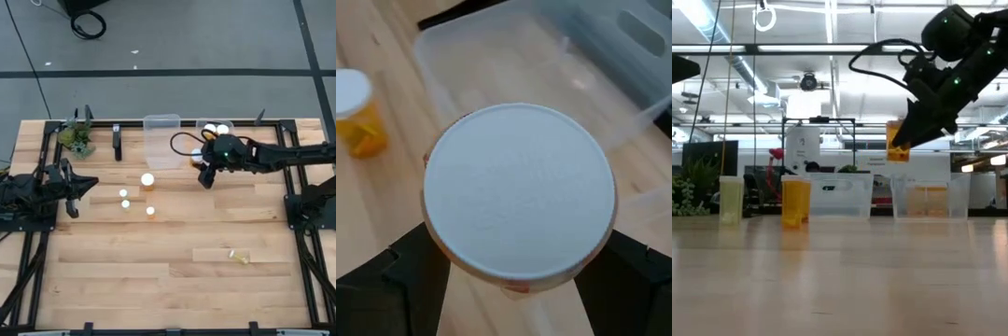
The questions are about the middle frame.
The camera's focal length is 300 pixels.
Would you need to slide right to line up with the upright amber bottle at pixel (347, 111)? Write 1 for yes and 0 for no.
0
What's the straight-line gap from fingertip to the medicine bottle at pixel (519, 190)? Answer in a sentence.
The distance separating the medicine bottle at pixel (519, 190) from the fingertips is 4.3 cm.
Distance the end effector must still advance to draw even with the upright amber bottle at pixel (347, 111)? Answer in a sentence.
Projected onto the approach axis, the distance from the fingertips to the upright amber bottle at pixel (347, 111) comes to 12.0 cm.
